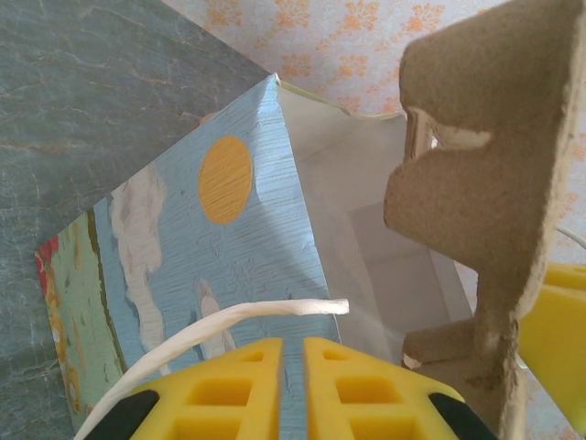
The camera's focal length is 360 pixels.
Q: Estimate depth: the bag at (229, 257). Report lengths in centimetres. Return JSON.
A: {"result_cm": 13.0}
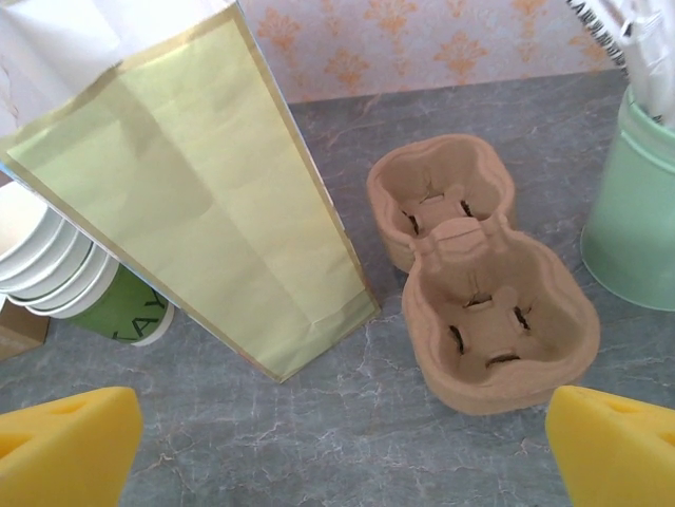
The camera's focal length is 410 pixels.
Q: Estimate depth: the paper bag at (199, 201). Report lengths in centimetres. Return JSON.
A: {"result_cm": 20.3}
